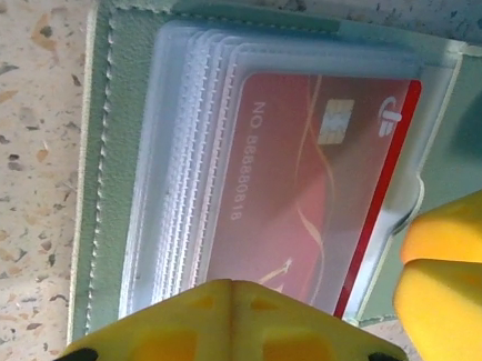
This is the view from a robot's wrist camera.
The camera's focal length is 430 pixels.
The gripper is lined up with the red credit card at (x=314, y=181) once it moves 19 mm right and 19 mm up.
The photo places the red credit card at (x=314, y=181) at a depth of 102 mm.
